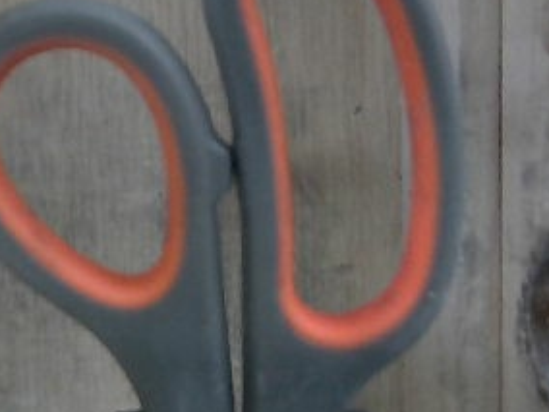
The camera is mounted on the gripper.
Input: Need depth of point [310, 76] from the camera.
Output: 22.8 cm
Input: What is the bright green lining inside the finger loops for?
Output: The lining inside the loops is orange, not green, and it looks like padding for the fingers.
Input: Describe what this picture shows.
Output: A close-up of the grey and orange handles of a pair of scissors against a wooden surface.
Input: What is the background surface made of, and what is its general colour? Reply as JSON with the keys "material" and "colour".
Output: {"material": "wood", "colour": "greyish brown"}
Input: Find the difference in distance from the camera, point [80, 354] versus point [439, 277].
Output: 7.6 cm
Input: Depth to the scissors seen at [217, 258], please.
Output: 14.2 cm
